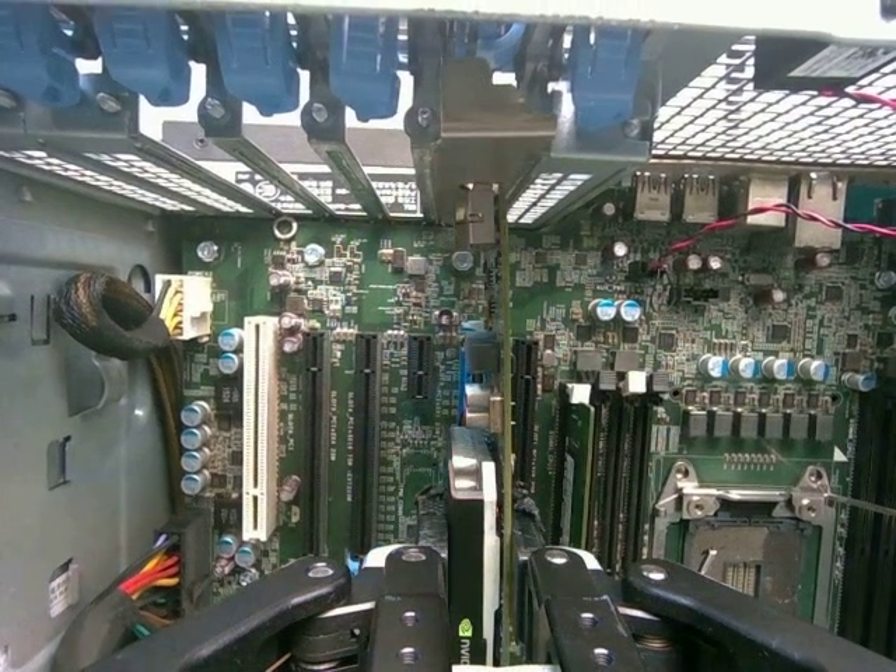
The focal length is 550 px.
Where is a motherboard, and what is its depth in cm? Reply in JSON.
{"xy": [689, 384], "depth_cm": 22.2}
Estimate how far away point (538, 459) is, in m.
0.224
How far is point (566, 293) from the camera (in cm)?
21.9
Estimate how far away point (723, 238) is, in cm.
21.7
